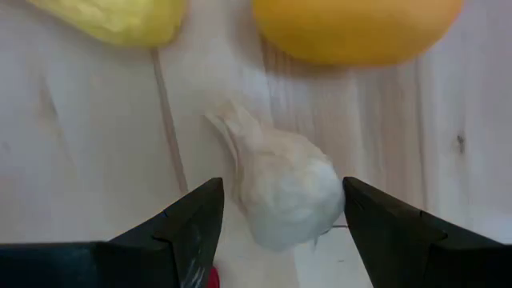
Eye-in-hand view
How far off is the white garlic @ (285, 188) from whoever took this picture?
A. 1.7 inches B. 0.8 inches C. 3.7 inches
C
